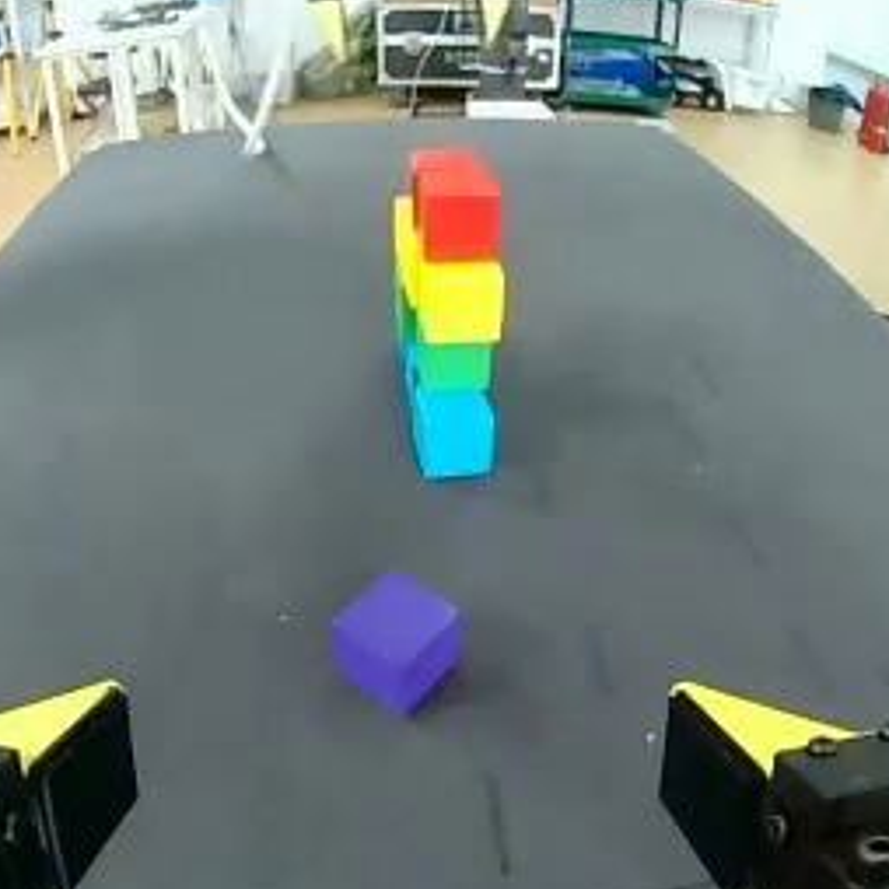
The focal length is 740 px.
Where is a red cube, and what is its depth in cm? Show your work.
Pixel: (453, 190)
Opposite edges: (414, 206), (502, 206)
Size in pixels = 502 - 414 = 88 px
Real size ≈ 3.5 cm
Depth = focal length × real size / size in pixels = 740 × 3.5 / 88 = 29.4 cm
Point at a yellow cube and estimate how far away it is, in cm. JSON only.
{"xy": [460, 295], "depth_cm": 29.0}
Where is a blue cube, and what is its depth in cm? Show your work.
Pixel: (453, 425)
Opposite edges: (455, 390), (455, 477)
Size in pixels = 477 - 390 = 87 px
Real size ≈ 3.9 cm
Depth = focal length × real size / size in pixels = 740 × 3.9 / 87 = 33.2 cm
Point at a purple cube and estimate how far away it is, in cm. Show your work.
Pixel: (397, 638)
Opposite edges: (357, 598), (438, 680)
Size in pixels = √((438 - 357)² + (680 - 598)²) = 115 px
Real size ≈ 3.8 cm
Depth = focal length × real size / size in pixels = 740 × 3.8 / 115 = 24.5 cm
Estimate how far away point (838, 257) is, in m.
2.426
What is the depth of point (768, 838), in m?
0.070
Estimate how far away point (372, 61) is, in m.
3.842
